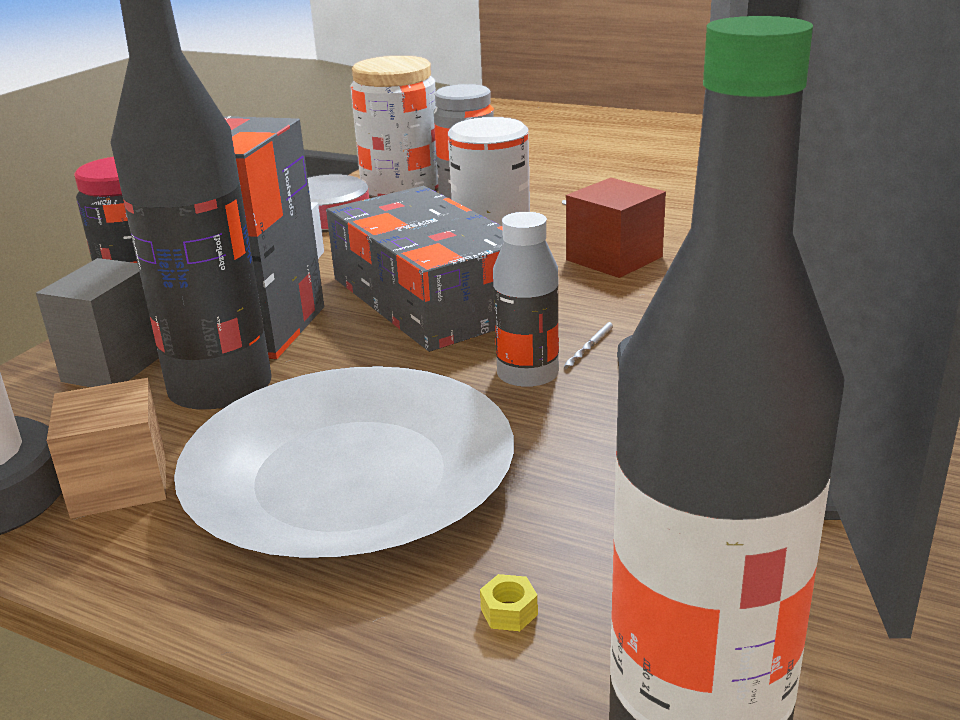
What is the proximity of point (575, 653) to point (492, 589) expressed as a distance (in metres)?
0.053

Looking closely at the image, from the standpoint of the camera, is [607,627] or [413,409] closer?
[607,627]

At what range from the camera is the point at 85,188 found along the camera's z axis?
2.547 ft

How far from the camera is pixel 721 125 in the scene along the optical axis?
294 mm

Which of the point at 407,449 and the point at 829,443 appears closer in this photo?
the point at 829,443

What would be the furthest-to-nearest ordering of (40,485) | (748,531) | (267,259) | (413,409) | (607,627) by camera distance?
(267,259) → (413,409) → (40,485) → (607,627) → (748,531)

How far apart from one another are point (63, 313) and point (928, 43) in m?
0.590

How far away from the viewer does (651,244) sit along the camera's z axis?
0.884m

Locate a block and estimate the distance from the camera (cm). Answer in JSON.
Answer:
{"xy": [107, 447], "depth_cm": 58.0}

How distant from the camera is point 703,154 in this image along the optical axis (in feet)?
0.998

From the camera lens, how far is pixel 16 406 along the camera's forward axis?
0.715 metres

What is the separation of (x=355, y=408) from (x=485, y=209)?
30.1 centimetres

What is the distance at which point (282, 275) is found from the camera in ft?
2.483

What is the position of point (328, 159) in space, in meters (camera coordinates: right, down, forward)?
(-0.415, -0.549, 2.715)

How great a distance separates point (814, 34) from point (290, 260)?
0.430 meters

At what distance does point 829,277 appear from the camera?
45.6 centimetres

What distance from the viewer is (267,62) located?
590.4cm

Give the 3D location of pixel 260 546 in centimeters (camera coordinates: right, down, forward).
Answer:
(-11.7, 10.0, 53.0)
